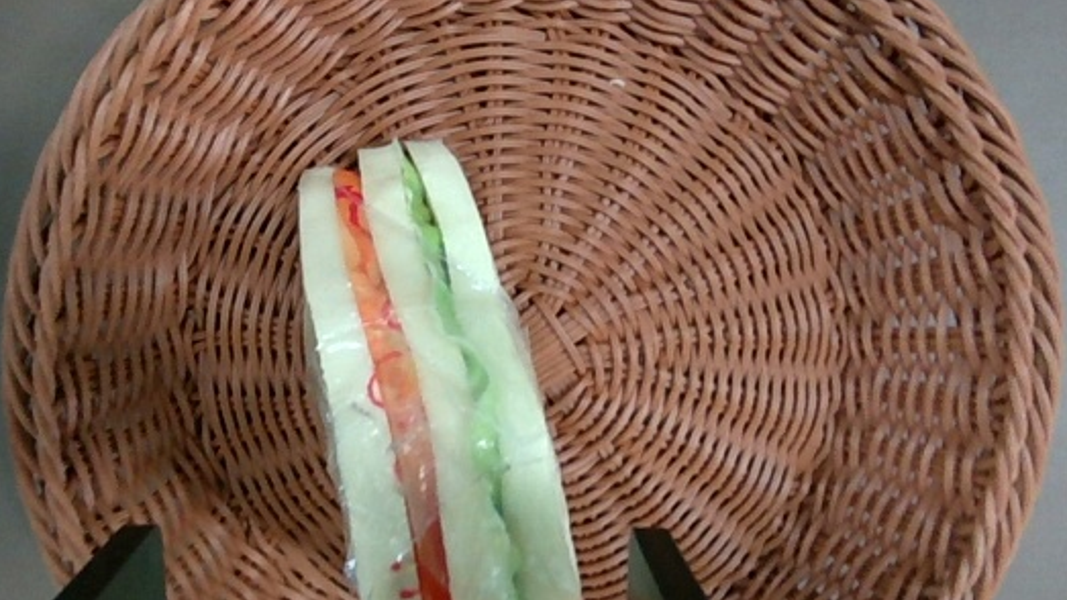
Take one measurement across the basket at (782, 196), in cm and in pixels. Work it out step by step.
Actual size ≈ 28.8 cm
Edges: (12, 436), (1024, 160)
Size in the image = √((1024 - 12)² + (436 - 160)²) = 1049 px
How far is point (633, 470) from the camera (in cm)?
26.2
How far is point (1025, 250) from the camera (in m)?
0.214
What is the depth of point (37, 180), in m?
0.210
